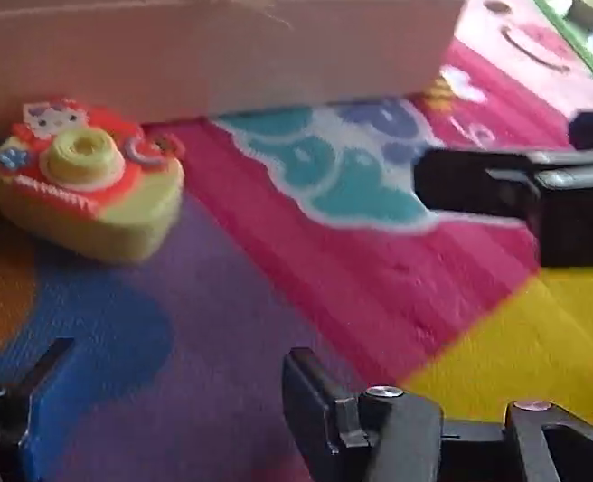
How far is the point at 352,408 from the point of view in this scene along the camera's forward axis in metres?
0.106

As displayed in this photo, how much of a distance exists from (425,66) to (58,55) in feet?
0.519

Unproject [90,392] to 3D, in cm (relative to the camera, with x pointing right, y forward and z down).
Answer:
(-5.1, 16.3, 3.9)

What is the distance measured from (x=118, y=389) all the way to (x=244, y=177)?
94 millimetres

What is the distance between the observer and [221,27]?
0.716 ft

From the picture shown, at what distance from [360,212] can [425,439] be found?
147 millimetres

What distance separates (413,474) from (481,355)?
0.127m

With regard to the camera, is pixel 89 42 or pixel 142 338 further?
pixel 89 42

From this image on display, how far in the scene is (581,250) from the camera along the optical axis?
134mm

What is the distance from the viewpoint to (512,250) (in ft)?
0.779

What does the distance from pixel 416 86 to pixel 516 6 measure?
177 millimetres

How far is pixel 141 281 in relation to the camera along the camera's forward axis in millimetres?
190

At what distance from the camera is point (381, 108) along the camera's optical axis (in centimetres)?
28.3

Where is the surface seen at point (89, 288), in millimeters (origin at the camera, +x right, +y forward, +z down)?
(-58, 184, 14)

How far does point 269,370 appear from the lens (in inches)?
7.09

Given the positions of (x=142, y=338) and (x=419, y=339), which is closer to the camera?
(x=142, y=338)

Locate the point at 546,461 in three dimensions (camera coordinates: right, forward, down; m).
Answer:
(0.034, 0.082, 0.029)

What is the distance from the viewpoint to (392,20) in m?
0.255

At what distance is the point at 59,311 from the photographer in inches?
6.94

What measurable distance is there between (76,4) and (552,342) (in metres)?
0.186
